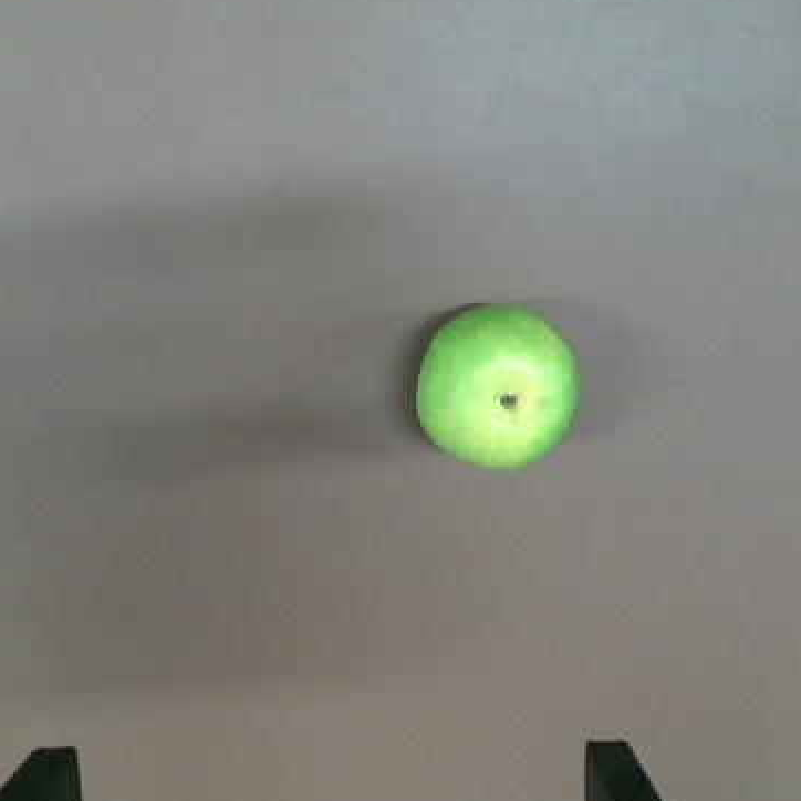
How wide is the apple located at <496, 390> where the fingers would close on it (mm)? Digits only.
73
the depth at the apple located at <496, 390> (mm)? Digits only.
397
